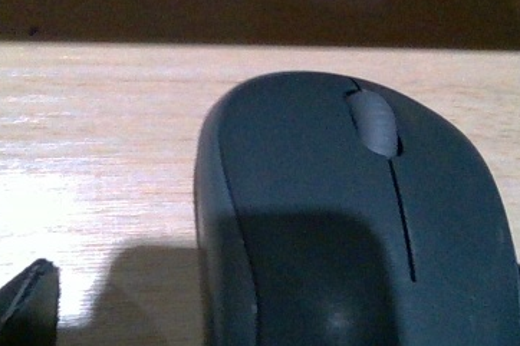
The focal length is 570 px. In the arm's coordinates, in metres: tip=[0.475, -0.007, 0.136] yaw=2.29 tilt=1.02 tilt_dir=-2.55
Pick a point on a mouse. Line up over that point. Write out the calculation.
Mouse: at (361, 295)
Where the gripper would land: (276, 287)
Offset right in the image ≈ 0.007 m
Offset up in the image ≈ -0.006 m
Image right, in the arm's axes = (cos(yaw), sin(yaw)) = (cos(2.29), sin(2.29)) = (-0.659, 0.752)
Image up, in the arm's axes = (-sin(yaw), cos(yaw)) = (-0.752, -0.659)
Move = offset right × image right + offset up × image up = 0.007 × (-0.659, 0.752) + (-0.006) × (-0.752, -0.659) = (0.000, 0.009) m
Target = tip + move = (0.475, -0.007) + (0.000, 0.009) = (0.475, 0.002) m
Length of the move = √(0.000² + 0.009²) = 0.009 m
Lined up before the move (within 0.02 m)? 0.009 < 0.02, so yes
